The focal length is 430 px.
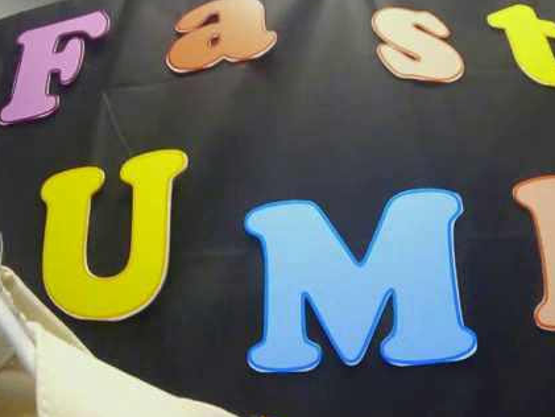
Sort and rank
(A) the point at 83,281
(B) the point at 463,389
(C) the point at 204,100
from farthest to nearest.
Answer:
(C) the point at 204,100, (A) the point at 83,281, (B) the point at 463,389

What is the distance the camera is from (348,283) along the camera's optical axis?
59.6cm

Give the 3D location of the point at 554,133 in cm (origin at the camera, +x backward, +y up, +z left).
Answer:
(-65.7, 16.7, -51.5)

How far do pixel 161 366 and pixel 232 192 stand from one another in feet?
1.067

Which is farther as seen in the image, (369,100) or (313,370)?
(369,100)

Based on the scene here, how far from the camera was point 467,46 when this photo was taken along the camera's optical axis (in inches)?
29.17

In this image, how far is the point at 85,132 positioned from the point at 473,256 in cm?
72.4

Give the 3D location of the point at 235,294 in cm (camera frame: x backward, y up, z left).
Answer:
(-60.4, -14.3, 6.1)

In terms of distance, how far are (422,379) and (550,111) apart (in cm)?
60.0

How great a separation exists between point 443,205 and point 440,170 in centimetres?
6.7

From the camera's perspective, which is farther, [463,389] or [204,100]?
[204,100]

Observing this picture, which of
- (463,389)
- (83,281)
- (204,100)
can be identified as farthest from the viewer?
(204,100)

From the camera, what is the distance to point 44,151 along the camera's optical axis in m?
0.729

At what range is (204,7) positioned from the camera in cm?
83.7

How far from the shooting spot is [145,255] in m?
0.637

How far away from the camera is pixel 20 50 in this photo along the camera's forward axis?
2.767 ft

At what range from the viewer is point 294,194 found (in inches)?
25.75

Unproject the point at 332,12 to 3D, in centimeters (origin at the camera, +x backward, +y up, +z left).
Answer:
(-80.3, 47.0, -12.2)

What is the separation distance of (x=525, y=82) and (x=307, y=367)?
0.716 metres

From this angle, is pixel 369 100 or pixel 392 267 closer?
pixel 392 267

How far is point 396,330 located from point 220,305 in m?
0.259

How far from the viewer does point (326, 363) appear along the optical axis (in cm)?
55.9

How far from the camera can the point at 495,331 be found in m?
0.552
